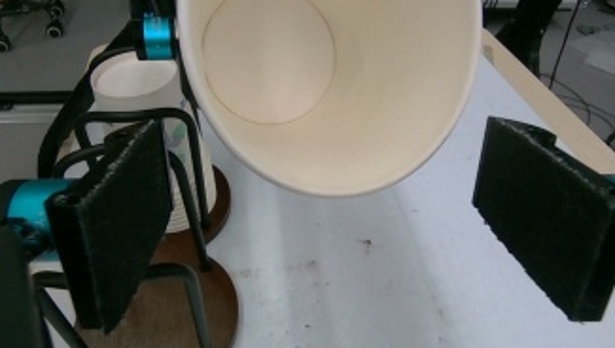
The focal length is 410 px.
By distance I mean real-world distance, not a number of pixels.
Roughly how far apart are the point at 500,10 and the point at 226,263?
217.6 cm

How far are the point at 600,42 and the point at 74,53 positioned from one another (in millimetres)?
2551

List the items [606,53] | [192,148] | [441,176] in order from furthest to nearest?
[606,53] → [441,176] → [192,148]

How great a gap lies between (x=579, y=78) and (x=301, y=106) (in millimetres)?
2128

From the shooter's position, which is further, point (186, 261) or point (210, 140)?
point (210, 140)

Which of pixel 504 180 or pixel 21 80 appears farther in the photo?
pixel 21 80

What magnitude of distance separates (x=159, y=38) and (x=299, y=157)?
6.9 centimetres

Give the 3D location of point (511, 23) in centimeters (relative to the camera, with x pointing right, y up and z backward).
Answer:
(66.1, 48.9, -134.6)

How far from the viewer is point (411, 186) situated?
1.249 feet

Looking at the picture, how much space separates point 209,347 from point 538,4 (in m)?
1.41

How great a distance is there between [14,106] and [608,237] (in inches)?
73.46

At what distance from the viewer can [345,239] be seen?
336 millimetres

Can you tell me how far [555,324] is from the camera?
29.7 centimetres

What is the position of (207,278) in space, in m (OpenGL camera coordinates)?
(-0.072, -0.075, -0.291)

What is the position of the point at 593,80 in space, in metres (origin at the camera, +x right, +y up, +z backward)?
(1.260, 0.415, -1.851)

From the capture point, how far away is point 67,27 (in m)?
1.97

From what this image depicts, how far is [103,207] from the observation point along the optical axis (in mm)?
71

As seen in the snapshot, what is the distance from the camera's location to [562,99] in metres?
1.74

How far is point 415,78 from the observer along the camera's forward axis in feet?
0.38

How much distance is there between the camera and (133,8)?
0.15m

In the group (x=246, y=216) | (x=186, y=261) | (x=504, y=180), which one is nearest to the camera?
(x=504, y=180)

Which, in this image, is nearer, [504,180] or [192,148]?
[504,180]

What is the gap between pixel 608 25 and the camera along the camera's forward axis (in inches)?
88.06
